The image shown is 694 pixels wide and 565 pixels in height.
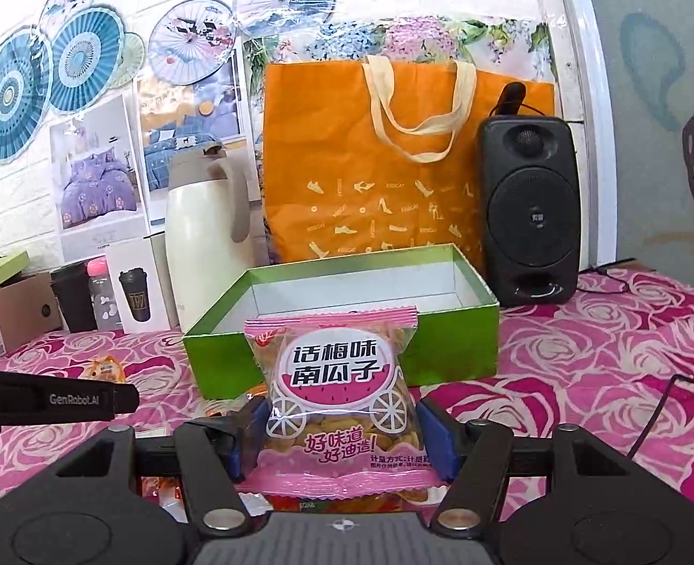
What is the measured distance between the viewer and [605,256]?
541 millimetres

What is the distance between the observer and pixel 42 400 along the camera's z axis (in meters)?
0.11

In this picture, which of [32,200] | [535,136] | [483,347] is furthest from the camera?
[32,200]

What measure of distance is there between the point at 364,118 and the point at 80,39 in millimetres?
594

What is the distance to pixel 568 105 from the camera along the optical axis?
50.6 centimetres

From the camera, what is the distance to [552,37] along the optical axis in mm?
479

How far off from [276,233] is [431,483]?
45.8cm

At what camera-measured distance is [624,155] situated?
51.1cm

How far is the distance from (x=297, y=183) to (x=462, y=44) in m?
0.32

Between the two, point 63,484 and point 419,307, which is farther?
point 419,307

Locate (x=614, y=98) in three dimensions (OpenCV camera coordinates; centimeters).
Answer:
(42.8, -30.2, 48.7)

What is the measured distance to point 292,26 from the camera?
52.2 cm

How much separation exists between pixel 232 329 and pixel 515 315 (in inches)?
12.99

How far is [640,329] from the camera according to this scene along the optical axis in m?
0.35

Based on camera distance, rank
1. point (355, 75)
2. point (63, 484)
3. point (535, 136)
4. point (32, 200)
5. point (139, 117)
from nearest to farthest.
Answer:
point (63, 484)
point (535, 136)
point (355, 75)
point (139, 117)
point (32, 200)

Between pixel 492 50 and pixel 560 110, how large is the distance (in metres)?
0.14

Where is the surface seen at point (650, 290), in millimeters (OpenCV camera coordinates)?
(422, 4, 439)

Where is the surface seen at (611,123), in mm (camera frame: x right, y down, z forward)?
(408, -253, 485)

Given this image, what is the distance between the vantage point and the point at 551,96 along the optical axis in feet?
1.56

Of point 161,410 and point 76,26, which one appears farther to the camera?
point 76,26

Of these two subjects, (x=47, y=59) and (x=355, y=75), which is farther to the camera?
(x=47, y=59)

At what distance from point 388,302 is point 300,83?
0.30m

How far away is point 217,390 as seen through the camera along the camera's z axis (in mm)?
350
